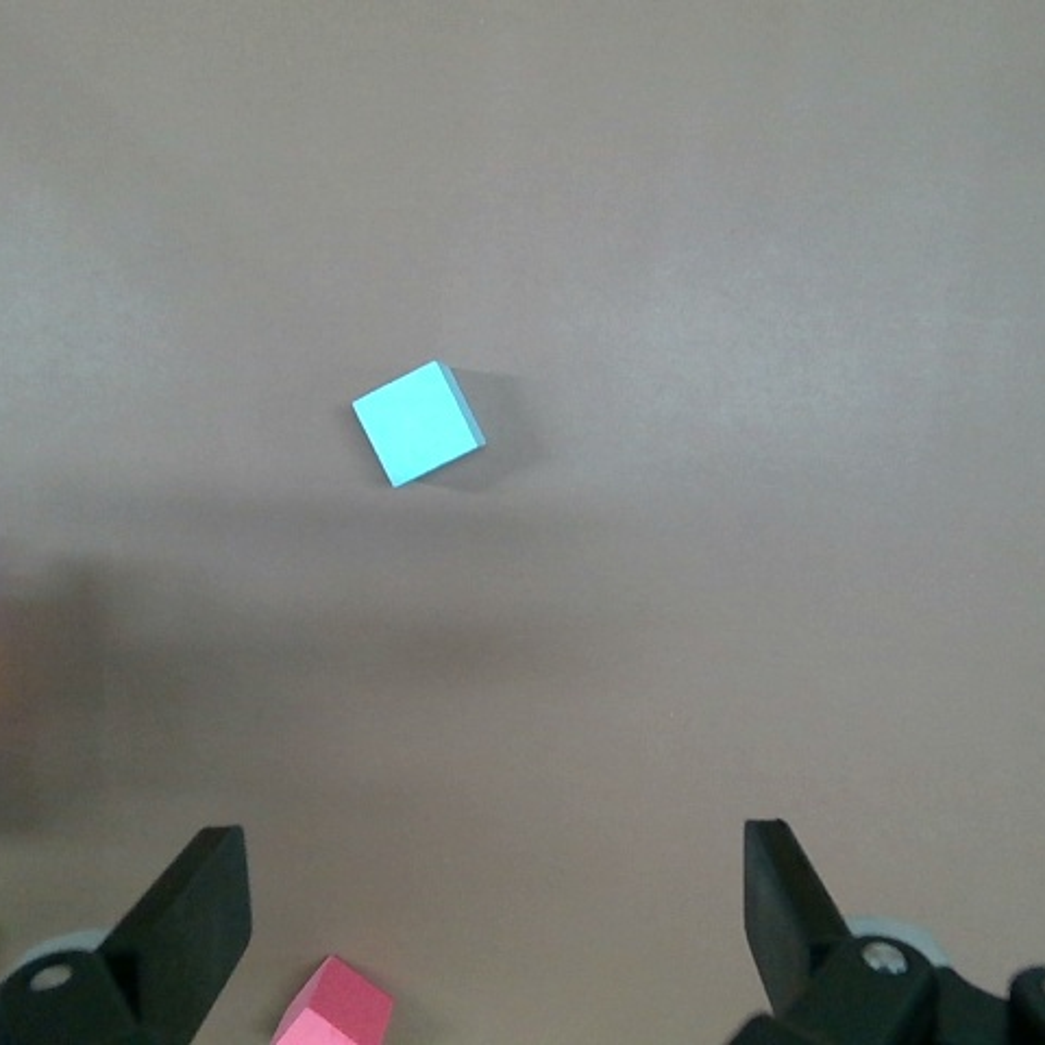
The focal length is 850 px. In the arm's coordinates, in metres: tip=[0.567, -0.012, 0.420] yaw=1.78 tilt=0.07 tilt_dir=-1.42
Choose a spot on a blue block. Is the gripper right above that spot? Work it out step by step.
Blue block: pixel (421, 425)
Spot straight below the gripper: (572, 543)
Offset right in the picture ≈ -0.089 m
Offset up in the picture ≈ 0.082 m
Picture right, in the arm's axes = (cos(yaw), sin(yaw)) = (cos(1.78), sin(1.78)) = (-0.208, 0.978)
Picture up, in the arm's axes = (-sin(yaw), cos(yaw)) = (-0.978, -0.208)
Move = offset right × picture right + offset up × picture up = -0.089 × (-0.208, 0.978) + 0.082 × (-0.978, -0.208) = (-0.062, -0.104) m
Target = tip + move = (0.567, -0.012) + (-0.062, -0.104) = (0.505, -0.116) m
Length of the move = √((-0.062)² + (-0.104)²) = 0.121 m
Lined up (within 0.02 m)? 0.121 ≥ 0.02, so no
